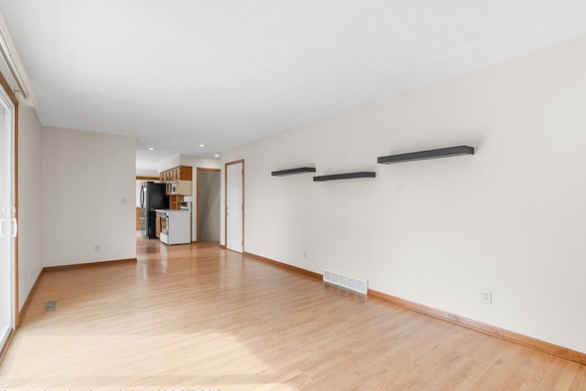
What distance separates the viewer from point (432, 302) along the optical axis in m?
3.31

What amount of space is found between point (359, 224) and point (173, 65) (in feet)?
9.48

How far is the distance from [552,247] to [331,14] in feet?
8.35

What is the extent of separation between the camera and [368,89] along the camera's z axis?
3513 millimetres

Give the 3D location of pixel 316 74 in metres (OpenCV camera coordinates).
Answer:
(0.23, -1.21, 3.10)

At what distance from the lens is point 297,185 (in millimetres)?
5304

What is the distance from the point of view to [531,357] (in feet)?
8.01

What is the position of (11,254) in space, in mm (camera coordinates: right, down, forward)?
(-2730, 574, 2900)

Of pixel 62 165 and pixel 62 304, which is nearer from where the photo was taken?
pixel 62 304

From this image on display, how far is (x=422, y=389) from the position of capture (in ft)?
6.62

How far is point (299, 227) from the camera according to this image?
17.1 ft

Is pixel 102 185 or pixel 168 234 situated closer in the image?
pixel 102 185

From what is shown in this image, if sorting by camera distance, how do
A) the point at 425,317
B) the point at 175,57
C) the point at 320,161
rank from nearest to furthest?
the point at 175,57 → the point at 425,317 → the point at 320,161

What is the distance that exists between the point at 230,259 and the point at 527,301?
195 inches

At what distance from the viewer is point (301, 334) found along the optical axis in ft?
9.19

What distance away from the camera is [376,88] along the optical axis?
3481 mm

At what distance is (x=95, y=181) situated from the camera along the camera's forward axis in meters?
5.50

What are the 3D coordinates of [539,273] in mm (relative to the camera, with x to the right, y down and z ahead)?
(2084, 661, 2600)

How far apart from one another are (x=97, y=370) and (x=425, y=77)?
385 cm

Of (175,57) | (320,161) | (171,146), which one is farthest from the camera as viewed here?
(171,146)

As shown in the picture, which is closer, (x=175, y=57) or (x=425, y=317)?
(x=175, y=57)

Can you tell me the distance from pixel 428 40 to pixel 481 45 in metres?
0.48

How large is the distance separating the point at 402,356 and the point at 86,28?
11.4 feet
